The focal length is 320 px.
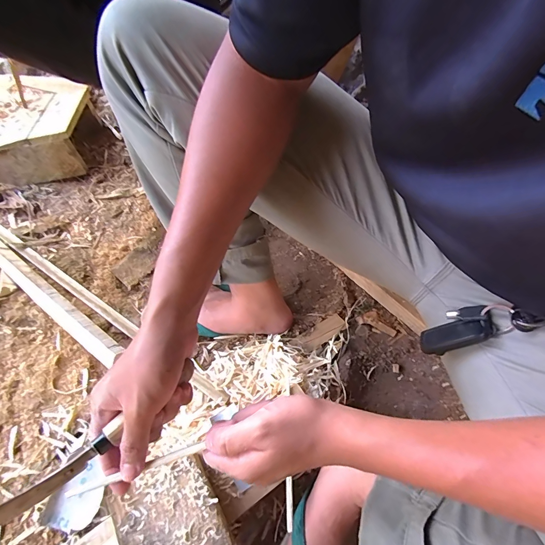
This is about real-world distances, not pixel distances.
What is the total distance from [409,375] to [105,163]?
2.801 feet

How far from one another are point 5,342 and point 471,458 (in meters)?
0.69

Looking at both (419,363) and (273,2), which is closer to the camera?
(273,2)

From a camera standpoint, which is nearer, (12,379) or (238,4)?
(238,4)

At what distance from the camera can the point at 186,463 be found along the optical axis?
394 mm

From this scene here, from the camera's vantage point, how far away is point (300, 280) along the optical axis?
67.6 centimetres

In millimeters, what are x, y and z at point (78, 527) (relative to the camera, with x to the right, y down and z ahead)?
(-259, 340, 430)

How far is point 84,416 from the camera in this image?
1.617 ft

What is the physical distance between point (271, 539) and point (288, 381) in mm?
211

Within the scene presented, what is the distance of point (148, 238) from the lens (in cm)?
68.1

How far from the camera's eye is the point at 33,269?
634 millimetres

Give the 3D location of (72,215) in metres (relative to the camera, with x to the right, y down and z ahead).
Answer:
(-0.458, -0.130, 0.739)

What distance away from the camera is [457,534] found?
29.7 centimetres

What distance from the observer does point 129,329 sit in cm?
57.2

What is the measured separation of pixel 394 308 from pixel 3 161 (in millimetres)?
936

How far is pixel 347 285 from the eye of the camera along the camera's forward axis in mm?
644

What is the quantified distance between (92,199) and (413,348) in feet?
2.54

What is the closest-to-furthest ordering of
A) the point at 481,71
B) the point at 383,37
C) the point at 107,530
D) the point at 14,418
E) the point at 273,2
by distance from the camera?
the point at 481,71, the point at 383,37, the point at 273,2, the point at 107,530, the point at 14,418

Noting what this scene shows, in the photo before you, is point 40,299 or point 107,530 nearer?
point 107,530

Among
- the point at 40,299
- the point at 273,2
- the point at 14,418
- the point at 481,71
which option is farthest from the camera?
the point at 40,299

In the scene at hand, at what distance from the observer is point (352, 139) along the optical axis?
0.37m

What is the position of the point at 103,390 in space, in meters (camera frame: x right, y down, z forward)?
(-0.146, 0.102, 0.277)

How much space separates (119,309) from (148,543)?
0.39 m
